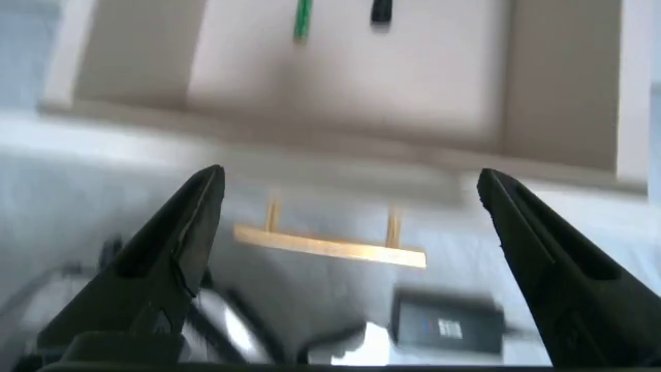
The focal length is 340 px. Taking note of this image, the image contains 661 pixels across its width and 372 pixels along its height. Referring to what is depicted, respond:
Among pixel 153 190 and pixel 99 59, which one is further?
pixel 153 190

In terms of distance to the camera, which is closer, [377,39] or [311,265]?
[377,39]

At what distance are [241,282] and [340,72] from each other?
21.15 inches

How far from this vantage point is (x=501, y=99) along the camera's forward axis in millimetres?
346

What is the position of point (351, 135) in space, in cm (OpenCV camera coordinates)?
(2.3, -4.9, 34.1)

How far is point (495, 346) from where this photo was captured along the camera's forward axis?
0.693 metres

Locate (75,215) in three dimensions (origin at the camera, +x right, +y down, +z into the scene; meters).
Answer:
(-0.566, 0.071, 0.741)

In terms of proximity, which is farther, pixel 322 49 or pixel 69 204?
pixel 69 204

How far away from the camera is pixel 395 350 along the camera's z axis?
0.709m

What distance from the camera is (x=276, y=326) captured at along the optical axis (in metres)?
0.717

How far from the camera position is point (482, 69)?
1.150ft

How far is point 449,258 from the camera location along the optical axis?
0.725 meters

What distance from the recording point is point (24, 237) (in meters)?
0.743

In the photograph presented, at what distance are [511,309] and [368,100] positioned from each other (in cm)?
61.4

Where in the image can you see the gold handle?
(329, 245)

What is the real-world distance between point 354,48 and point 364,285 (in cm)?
51.5

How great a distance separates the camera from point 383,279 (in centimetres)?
71.7

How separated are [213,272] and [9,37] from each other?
749 millimetres
